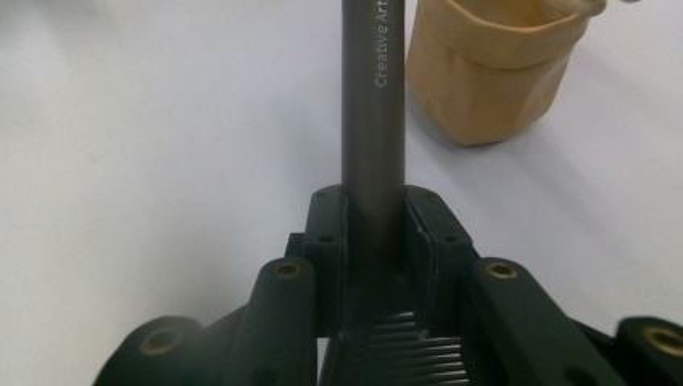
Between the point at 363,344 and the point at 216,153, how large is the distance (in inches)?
6.57

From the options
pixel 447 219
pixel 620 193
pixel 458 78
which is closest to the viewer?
pixel 447 219

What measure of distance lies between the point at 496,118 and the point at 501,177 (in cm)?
3.5

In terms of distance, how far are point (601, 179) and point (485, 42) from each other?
10.9cm

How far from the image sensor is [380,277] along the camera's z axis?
8.6cm

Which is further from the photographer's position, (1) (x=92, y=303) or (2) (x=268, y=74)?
(2) (x=268, y=74)

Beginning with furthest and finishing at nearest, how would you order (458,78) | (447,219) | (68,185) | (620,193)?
(68,185) → (620,193) → (458,78) → (447,219)

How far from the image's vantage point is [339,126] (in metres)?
0.216

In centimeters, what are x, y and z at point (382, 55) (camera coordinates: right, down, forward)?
(1.0, -3.1, 8.0)

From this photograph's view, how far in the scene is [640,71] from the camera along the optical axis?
0.717 ft

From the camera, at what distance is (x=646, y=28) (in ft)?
0.762

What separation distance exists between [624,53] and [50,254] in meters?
0.369

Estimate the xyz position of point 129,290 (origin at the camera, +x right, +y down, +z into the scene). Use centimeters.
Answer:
(-11.1, 5.2, 18.3)

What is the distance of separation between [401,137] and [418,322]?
4.3 cm

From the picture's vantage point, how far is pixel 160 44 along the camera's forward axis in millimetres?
257

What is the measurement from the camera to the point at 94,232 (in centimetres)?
19.8

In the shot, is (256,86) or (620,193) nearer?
(620,193)

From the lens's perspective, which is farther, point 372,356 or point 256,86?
point 256,86

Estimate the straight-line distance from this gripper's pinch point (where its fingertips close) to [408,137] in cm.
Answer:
11.0

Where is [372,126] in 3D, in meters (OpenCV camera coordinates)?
(0.007, -0.015, 0.081)

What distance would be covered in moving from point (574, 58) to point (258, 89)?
208mm

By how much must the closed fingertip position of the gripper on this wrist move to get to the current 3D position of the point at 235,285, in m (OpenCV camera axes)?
(-0.063, 0.042, 0.068)

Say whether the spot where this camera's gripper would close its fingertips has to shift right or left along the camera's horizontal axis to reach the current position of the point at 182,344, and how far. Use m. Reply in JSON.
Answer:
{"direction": "left", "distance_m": 0.034}

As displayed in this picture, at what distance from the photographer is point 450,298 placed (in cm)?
7.3

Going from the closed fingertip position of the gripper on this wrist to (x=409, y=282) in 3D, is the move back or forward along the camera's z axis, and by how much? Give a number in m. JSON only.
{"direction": "back", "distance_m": 0.028}

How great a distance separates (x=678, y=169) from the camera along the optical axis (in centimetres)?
19.0

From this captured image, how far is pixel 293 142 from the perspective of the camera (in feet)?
0.700
